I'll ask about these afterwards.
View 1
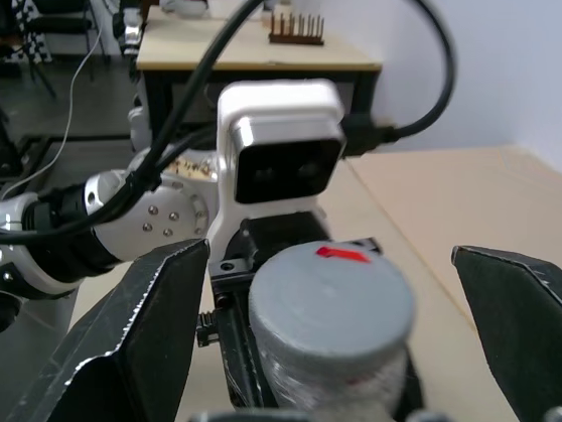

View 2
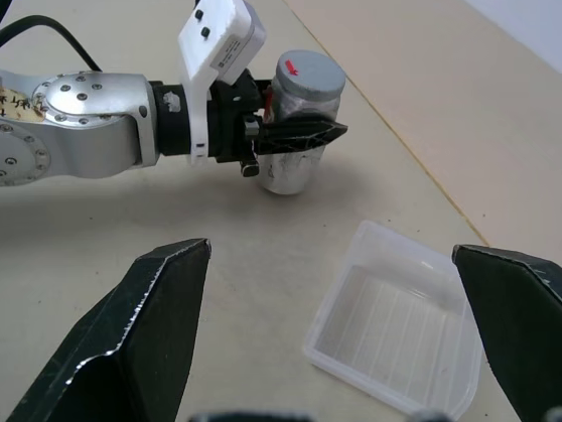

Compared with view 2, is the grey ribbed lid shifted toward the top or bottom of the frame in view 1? Bottom
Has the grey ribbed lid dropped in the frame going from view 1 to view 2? No
